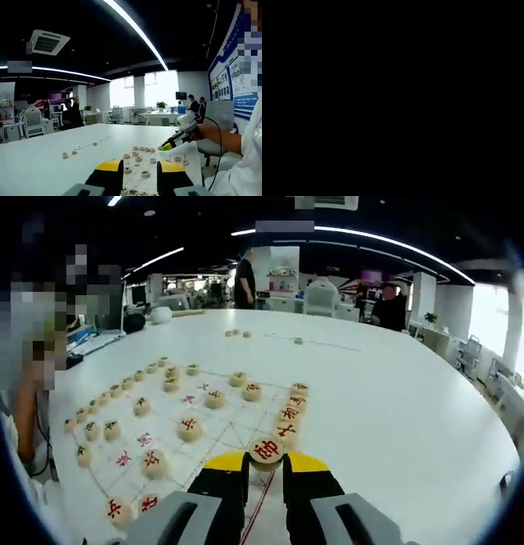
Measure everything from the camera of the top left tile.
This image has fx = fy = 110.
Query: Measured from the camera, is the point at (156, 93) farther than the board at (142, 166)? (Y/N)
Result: Y
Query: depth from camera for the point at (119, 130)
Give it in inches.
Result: approx. 35.4 inches
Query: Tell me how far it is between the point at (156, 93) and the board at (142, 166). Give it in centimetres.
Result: approx. 483.3 centimetres
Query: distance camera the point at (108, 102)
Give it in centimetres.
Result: approx. 624.1 centimetres
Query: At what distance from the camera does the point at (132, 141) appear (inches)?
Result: approx. 23.5 inches
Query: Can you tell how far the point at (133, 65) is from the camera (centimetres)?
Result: approx. 471.5 centimetres
